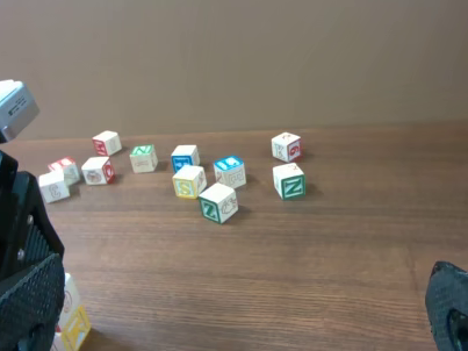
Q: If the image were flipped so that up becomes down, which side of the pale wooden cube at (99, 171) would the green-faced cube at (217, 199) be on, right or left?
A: Right
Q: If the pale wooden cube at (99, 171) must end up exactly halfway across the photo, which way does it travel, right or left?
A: Right
